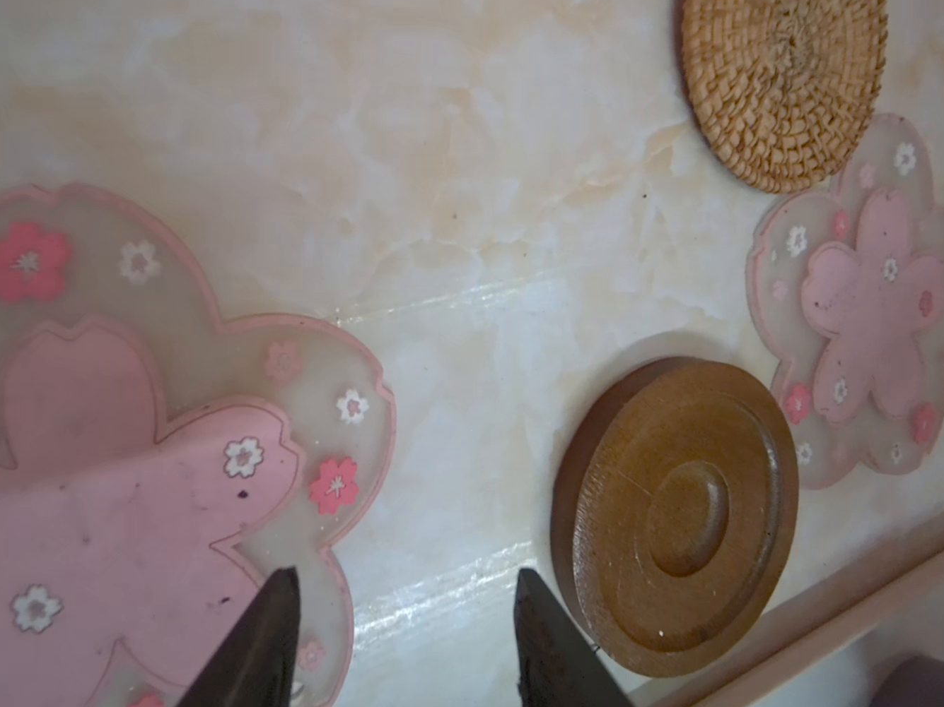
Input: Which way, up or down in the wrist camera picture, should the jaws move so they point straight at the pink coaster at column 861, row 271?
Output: Up.
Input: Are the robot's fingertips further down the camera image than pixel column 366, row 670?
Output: No.
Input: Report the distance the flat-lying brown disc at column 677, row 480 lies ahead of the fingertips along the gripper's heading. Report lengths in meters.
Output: 0.069 m.
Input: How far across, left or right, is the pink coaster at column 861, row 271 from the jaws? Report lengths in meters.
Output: 0.199 m to the right.
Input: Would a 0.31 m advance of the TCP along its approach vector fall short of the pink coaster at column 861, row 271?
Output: No.
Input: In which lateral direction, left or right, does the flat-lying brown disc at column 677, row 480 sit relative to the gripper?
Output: Right.
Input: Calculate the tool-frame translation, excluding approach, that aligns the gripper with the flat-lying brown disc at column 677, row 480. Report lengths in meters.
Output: 0.100 m to the right, 0.040 m down.
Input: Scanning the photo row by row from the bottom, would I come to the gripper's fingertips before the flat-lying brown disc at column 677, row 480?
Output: Yes.
